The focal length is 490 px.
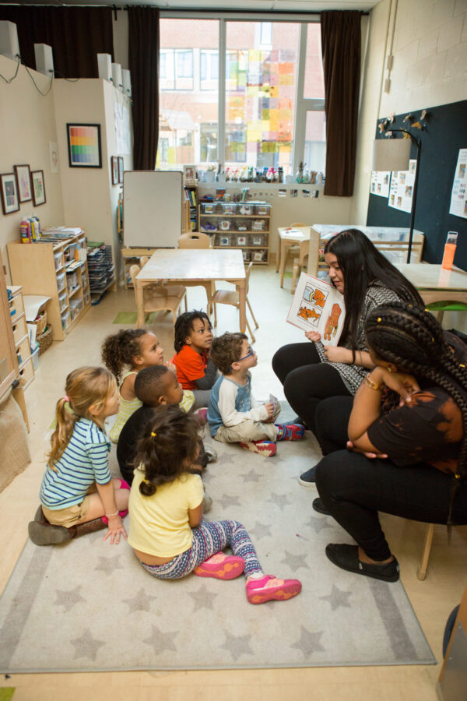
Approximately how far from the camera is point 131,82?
6.35 metres

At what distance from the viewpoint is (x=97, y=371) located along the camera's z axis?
1.84 m

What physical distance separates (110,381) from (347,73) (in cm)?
602

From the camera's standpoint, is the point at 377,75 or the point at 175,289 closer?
the point at 175,289

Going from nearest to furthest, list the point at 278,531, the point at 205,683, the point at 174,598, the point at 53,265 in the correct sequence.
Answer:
1. the point at 205,683
2. the point at 174,598
3. the point at 278,531
4. the point at 53,265

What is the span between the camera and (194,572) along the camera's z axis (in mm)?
1801

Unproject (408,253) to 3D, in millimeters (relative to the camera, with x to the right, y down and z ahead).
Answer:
(1368, -759, 3857)

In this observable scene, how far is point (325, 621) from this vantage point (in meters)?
1.62

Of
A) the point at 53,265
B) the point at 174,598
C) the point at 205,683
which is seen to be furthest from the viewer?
the point at 53,265

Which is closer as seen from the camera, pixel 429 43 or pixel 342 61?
pixel 429 43

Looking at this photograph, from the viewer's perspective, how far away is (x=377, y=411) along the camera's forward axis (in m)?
1.61

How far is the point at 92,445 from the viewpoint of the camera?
1.81m

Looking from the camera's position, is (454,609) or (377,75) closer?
(454,609)

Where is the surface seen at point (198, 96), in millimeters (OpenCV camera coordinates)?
(-486, -3487, 6758)

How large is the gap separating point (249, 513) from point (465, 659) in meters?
1.00

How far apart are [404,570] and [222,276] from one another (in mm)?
2426

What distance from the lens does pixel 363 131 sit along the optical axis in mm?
6352

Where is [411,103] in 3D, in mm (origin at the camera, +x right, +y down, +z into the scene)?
(1677, -2330, 4645)

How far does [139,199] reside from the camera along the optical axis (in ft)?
17.4

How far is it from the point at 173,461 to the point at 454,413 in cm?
85

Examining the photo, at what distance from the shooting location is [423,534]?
201 centimetres

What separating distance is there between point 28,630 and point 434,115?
14.5ft

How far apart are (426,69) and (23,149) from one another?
140 inches
